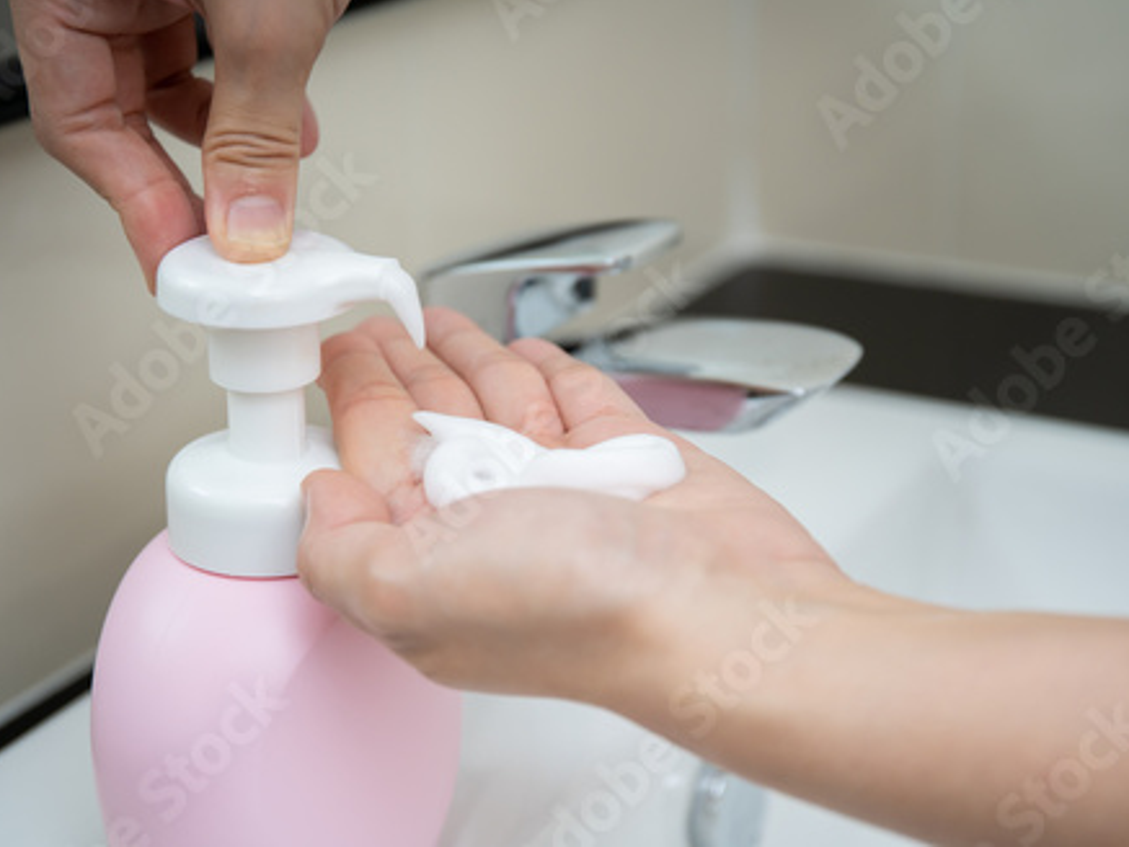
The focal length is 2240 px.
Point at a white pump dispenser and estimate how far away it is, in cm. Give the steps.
Pixel: (262, 393)
Opposite edges: (220, 571), (300, 233)
Size in pixels = √((300 − 220)² + (571 − 233)²) = 347 px
Physical size ≈ 8.1 cm
Distance from the camera = focal length × physical size ÷ size in pixels = 2240 × 8.1 ÷ 347 = 52.3 cm
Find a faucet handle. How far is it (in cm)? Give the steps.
Pixel: (546, 275)
Opposite edges: (430, 303), (678, 233)
Size in pixels = √((678 − 430)² + (303 − 233)²) = 258 px
Physical size ≈ 7.8 cm
Distance from the camera = focal length × physical size ÷ size in pixels = 2240 × 7.8 ÷ 258 = 67.7 cm
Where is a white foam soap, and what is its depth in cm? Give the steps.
Pixel: (536, 463)
Opposite edges: (424, 455), (683, 468)
Size in pixels = √((683 − 424)² + (468 − 455)²) = 259 px
Physical size ≈ 6.2 cm
Distance from the camera = focal length × physical size ÷ size in pixels = 2240 × 6.2 ÷ 259 = 53.6 cm
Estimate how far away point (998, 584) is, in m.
0.817
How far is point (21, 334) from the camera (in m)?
0.619
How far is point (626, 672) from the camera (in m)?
0.501
